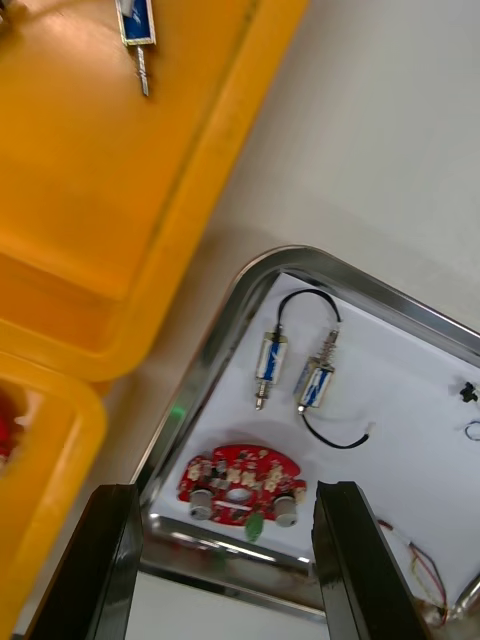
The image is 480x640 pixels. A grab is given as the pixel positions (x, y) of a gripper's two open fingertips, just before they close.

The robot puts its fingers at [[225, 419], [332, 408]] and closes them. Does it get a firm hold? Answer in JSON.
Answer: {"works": false, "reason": "misses"}

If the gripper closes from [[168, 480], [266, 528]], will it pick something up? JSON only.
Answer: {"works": true}

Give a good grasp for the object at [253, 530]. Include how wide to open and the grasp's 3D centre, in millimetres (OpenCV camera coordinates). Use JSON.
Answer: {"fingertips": [[237, 536], [302, 450]], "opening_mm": 90, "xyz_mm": [29, 139, 294]}

